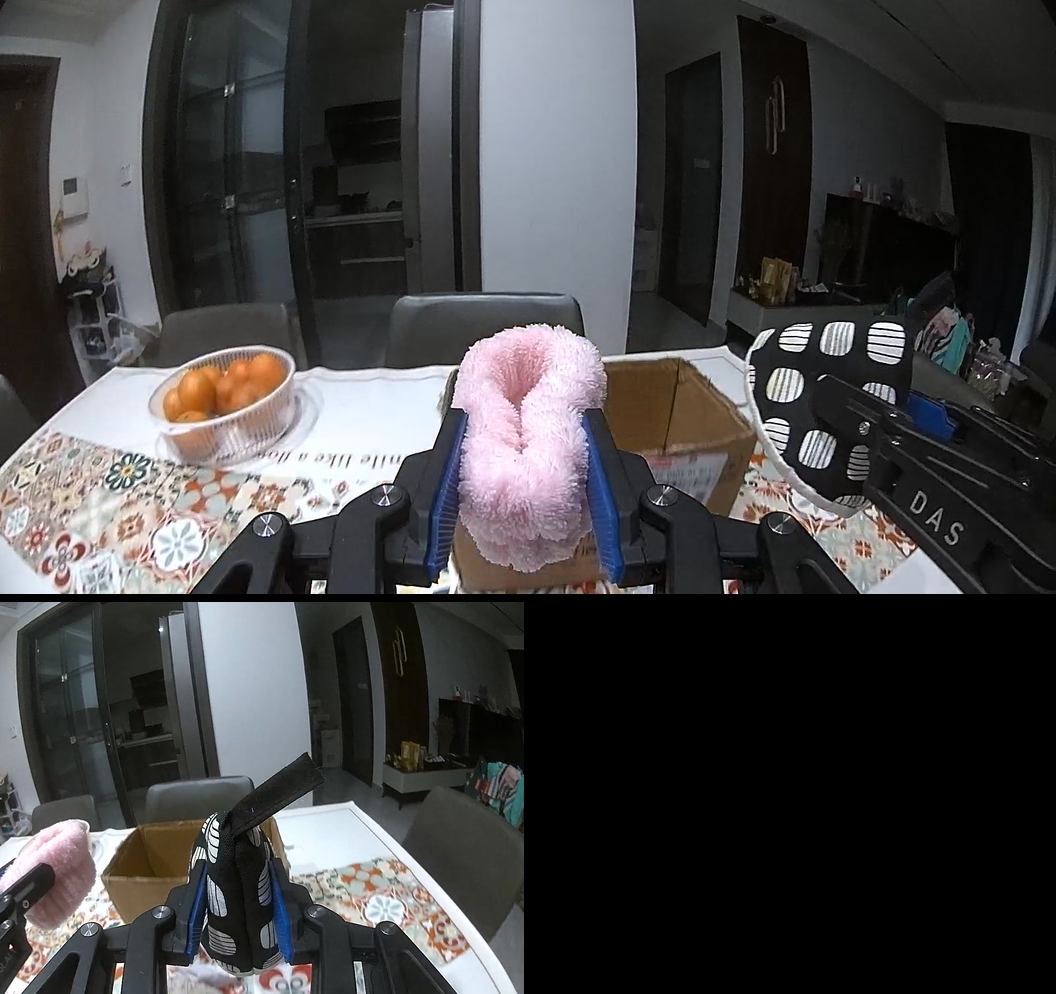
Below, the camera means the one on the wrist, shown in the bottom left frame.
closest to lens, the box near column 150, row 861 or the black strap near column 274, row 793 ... black strap
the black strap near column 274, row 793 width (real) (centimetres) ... 1.1
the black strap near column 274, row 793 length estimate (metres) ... 0.034
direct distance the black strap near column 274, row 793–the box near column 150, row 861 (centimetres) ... 39.7
